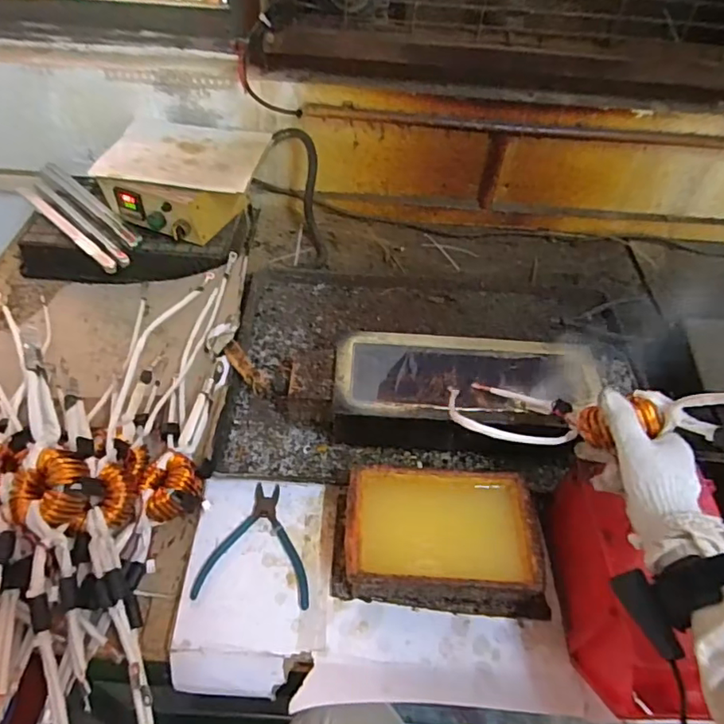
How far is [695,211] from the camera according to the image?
1086 millimetres

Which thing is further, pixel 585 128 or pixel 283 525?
pixel 585 128

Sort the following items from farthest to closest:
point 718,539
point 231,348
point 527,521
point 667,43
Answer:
point 667,43
point 231,348
point 527,521
point 718,539

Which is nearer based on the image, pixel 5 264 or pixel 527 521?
pixel 527 521

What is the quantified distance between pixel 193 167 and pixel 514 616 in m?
0.805

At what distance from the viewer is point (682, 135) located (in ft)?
3.247

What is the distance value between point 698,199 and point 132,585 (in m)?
1.177

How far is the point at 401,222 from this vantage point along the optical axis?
107.3 cm

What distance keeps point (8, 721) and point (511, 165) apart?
1.082 metres

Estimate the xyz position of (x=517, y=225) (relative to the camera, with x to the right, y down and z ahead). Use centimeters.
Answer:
(31.7, -27.8, 110.8)

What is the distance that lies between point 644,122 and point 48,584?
44.39 inches

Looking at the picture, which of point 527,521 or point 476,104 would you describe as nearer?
point 527,521

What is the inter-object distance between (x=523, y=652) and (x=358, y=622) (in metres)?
0.173

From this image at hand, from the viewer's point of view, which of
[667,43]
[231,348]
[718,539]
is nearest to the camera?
[718,539]

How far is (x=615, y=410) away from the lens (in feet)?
1.643

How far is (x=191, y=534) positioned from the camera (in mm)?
641

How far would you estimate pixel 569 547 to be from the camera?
59.2 centimetres

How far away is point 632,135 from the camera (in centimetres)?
99.0

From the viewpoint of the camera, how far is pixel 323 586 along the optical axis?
593 millimetres

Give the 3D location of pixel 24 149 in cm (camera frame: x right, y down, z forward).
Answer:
(-65.6, -41.3, 105.5)

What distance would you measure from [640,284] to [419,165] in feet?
1.547

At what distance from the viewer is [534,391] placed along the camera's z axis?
2.230ft

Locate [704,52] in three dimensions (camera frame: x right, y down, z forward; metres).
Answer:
(0.565, -0.509, 0.896)
